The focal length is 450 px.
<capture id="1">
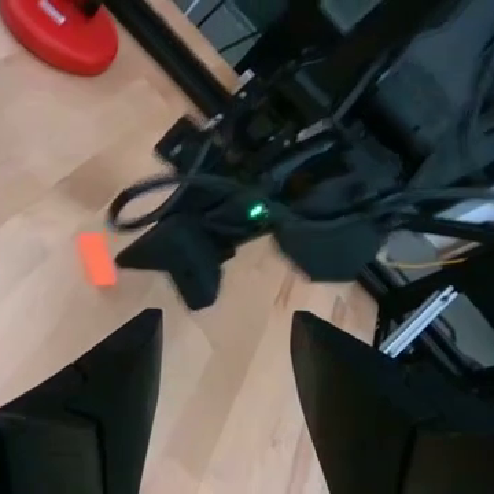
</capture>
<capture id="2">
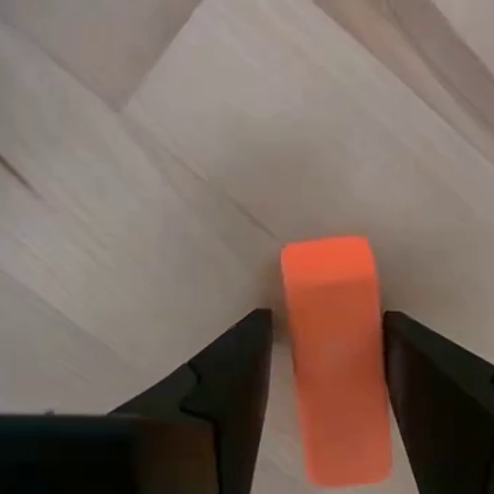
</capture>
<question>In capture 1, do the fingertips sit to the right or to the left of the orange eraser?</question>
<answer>right</answer>
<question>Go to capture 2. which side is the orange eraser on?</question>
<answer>right</answer>
